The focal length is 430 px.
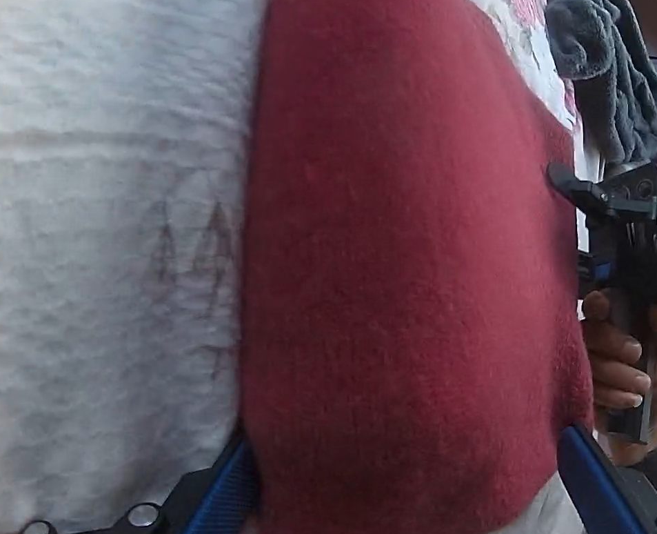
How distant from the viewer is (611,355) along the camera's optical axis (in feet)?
0.816

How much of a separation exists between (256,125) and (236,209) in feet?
0.079

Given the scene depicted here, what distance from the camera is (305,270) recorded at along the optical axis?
9.9 centimetres

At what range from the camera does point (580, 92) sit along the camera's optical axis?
59.5 cm

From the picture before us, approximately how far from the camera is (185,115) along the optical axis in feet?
0.308

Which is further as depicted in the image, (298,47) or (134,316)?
(298,47)

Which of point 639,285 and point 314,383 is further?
point 639,285

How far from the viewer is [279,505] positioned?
9.6 cm

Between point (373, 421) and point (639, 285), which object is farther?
point (639, 285)

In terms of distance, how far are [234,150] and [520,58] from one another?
0.345m

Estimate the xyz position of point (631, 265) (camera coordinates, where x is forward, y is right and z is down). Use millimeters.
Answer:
(238, 205, -6)

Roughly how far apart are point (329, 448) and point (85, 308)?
0.060 metres

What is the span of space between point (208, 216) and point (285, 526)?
3.10 inches

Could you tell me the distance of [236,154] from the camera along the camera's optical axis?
0.345 ft

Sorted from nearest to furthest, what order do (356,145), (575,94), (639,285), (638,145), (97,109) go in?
(97,109) → (356,145) → (639,285) → (575,94) → (638,145)

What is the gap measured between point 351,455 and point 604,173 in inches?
34.29

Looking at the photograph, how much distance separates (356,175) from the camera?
0.098 m

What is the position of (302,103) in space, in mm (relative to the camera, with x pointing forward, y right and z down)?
(101, -8, -41)

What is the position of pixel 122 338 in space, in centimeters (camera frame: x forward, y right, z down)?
(7.9, -4.3, 1.3)

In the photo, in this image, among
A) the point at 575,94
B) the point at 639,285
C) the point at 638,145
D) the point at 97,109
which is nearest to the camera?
the point at 97,109

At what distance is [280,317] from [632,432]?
0.980 feet

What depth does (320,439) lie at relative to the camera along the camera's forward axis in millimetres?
90

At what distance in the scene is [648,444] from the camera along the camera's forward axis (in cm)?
26.1
